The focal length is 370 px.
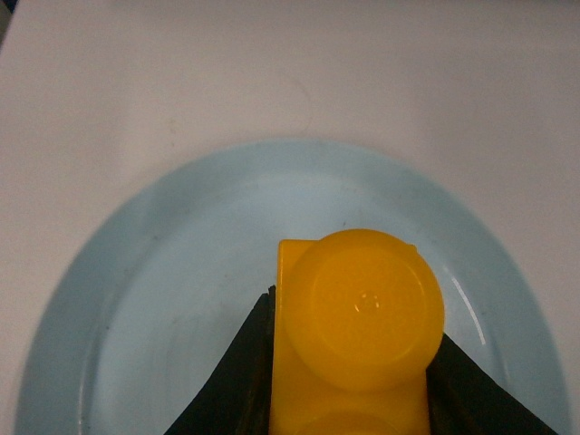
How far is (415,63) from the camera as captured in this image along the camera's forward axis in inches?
8.63

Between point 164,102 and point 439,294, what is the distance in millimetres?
171

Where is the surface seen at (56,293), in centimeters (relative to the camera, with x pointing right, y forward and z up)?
(-8.3, 12.6, -2.3)

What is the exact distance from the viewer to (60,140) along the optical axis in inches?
6.91

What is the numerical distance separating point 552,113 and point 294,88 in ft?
0.499

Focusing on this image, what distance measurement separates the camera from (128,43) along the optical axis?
205 millimetres

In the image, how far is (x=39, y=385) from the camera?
117mm

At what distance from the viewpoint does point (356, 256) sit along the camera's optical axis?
2.74 inches

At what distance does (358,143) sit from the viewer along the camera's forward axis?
189 millimetres

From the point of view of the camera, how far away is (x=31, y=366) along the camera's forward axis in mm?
117

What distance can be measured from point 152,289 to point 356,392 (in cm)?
10.2

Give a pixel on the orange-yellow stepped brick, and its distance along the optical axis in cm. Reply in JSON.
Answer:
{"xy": [363, 317], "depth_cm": 6.5}

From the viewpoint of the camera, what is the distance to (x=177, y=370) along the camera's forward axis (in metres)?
0.134

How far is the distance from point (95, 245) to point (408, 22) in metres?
0.223

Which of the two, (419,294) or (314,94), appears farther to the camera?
(314,94)

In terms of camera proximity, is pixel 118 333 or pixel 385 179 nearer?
pixel 118 333

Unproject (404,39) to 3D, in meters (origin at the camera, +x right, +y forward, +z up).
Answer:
(0.066, 0.227, 0.117)

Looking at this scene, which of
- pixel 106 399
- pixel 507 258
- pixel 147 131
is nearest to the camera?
pixel 106 399
